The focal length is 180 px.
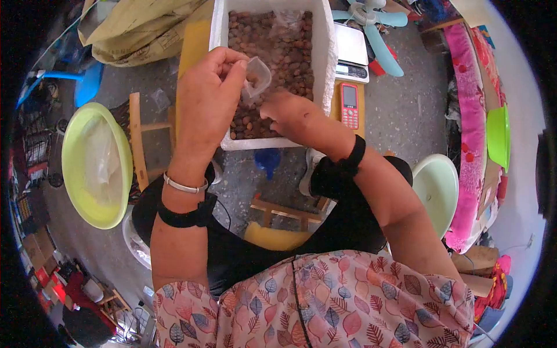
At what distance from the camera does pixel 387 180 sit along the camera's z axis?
0.825 feet

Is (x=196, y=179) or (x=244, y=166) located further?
(x=244, y=166)

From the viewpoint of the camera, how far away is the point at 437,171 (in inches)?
18.25

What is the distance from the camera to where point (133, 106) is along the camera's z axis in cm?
33.7

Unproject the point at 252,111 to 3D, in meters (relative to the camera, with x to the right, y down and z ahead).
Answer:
(-0.057, -0.133, 0.358)

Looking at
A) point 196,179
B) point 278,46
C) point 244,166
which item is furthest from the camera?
point 244,166

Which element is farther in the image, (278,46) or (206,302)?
(278,46)

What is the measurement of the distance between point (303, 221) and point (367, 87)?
714 millimetres

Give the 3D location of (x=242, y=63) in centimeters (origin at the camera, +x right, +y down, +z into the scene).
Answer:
(-4.7, -13.7, 18.5)

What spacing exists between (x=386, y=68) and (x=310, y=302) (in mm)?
860

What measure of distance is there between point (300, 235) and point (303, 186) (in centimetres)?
30.2

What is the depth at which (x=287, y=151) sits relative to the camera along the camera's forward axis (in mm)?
751

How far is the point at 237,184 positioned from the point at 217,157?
0.461 ft

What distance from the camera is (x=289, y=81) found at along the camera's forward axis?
1.135 feet

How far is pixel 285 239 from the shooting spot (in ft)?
1.514

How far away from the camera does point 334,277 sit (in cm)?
23.4

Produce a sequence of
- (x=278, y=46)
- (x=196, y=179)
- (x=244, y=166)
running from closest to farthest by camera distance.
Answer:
(x=196, y=179) → (x=278, y=46) → (x=244, y=166)

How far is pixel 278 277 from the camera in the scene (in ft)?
0.900

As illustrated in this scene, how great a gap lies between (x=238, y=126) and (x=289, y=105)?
0.425ft

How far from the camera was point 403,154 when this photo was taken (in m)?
0.847

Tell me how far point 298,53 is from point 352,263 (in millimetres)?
427

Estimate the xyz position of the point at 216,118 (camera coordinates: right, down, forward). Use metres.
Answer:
(-0.064, -0.057, 0.165)
